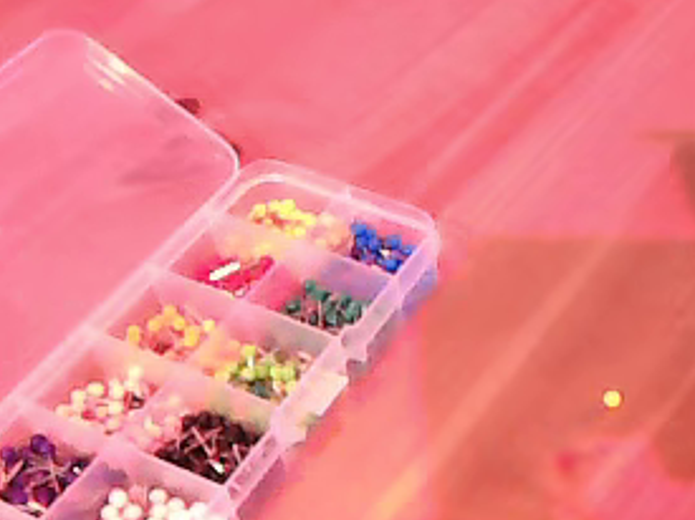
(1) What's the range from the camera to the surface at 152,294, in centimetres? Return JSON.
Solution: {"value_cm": 31.8}
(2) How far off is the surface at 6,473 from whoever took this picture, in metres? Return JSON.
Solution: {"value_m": 0.284}
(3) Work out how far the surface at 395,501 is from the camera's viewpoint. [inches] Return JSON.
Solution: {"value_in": 10.8}
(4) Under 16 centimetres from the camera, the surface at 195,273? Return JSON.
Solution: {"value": false}
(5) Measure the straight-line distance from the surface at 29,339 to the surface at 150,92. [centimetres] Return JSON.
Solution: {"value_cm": 7.9}
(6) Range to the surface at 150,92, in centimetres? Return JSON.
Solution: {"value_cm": 34.9}
